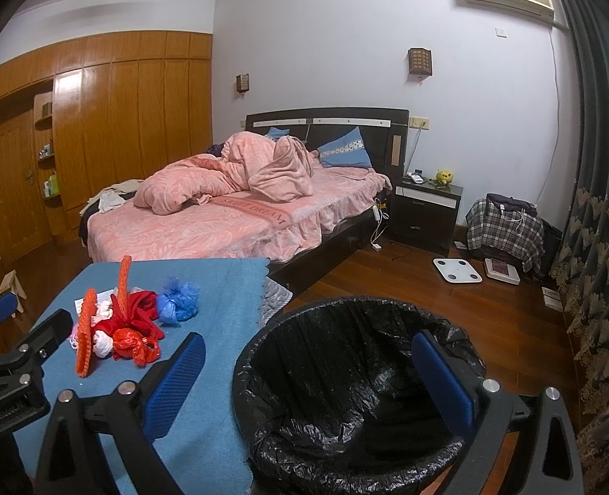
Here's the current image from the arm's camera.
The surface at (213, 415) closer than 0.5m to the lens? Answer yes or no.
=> yes
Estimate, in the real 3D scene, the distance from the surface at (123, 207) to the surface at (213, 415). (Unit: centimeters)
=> 159.5cm
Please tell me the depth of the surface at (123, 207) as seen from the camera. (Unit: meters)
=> 1.343m
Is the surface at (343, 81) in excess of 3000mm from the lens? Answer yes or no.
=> no
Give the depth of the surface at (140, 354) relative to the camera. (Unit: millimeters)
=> 306mm
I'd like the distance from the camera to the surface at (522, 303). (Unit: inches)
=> 44.2in
